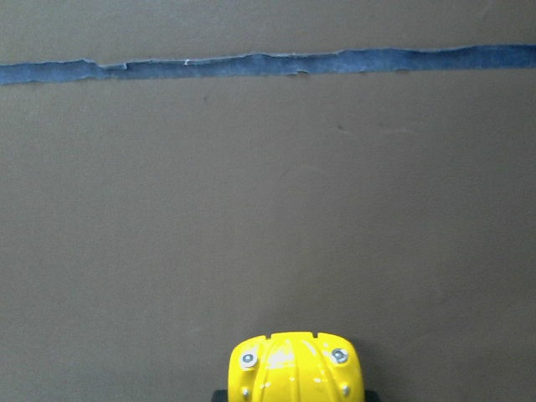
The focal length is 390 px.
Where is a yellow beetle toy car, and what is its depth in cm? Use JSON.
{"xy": [286, 366], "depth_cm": 12.5}
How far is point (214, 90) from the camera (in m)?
0.16
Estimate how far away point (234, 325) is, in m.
0.16
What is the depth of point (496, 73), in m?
0.16
